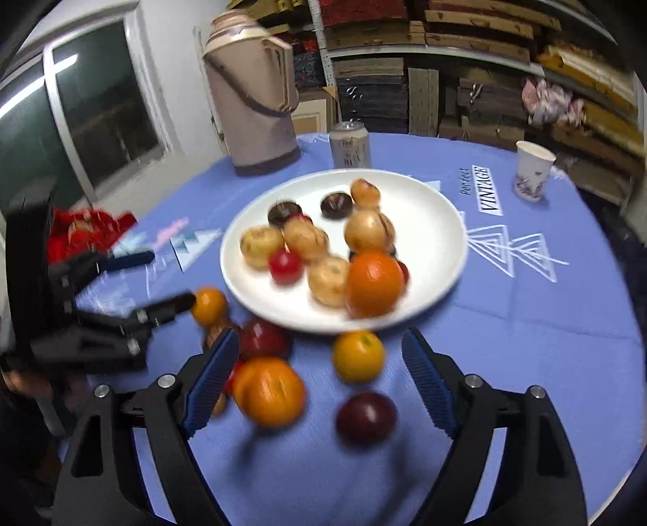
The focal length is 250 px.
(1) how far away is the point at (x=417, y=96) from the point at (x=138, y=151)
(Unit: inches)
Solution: 64.2 inches
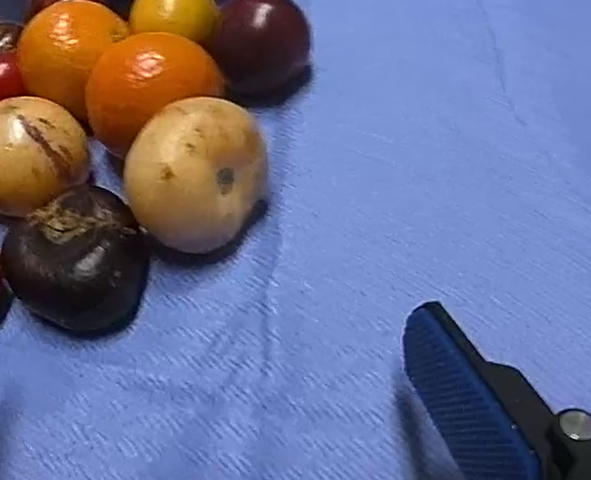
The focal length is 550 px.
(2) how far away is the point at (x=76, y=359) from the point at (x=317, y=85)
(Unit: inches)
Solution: 5.3 inches
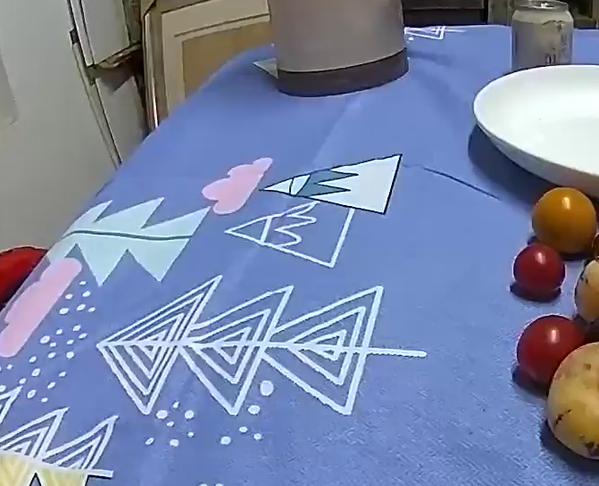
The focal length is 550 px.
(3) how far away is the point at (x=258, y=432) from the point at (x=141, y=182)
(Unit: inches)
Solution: 12.6 inches
